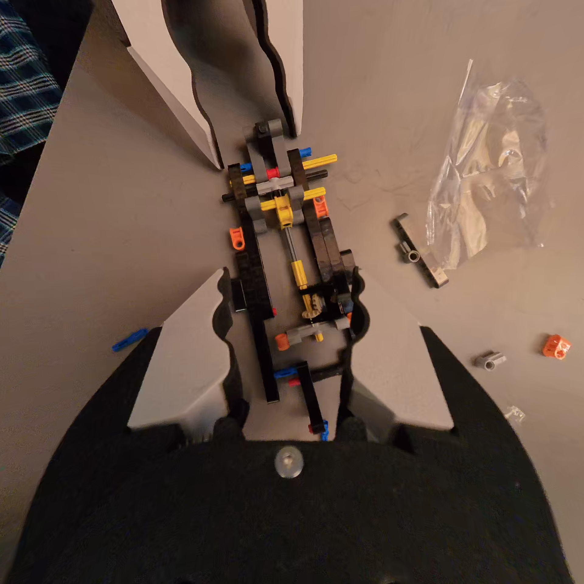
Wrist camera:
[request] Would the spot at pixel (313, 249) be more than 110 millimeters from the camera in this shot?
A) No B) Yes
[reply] B
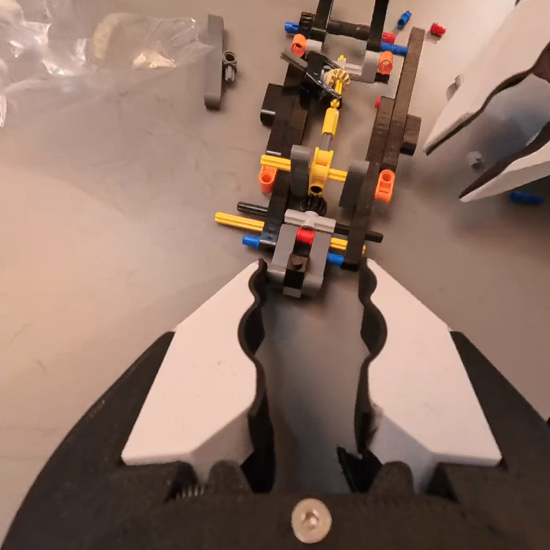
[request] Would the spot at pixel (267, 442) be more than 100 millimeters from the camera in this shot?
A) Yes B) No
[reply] A
